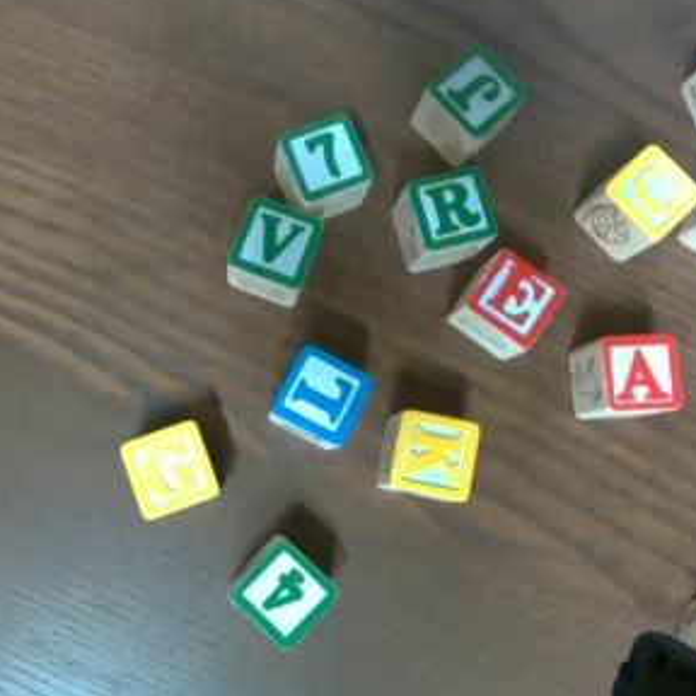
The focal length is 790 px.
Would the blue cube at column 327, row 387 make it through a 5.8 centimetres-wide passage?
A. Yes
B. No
A
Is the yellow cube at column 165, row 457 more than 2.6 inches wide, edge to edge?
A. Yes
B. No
B
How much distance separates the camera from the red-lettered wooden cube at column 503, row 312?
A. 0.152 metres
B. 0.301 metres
B
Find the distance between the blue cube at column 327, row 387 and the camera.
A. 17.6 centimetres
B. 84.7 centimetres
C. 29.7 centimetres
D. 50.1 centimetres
C
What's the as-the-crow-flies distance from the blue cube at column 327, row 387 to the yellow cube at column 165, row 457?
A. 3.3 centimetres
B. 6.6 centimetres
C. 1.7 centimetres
B
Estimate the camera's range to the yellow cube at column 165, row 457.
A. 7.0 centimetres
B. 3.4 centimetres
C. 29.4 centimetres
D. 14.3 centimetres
C
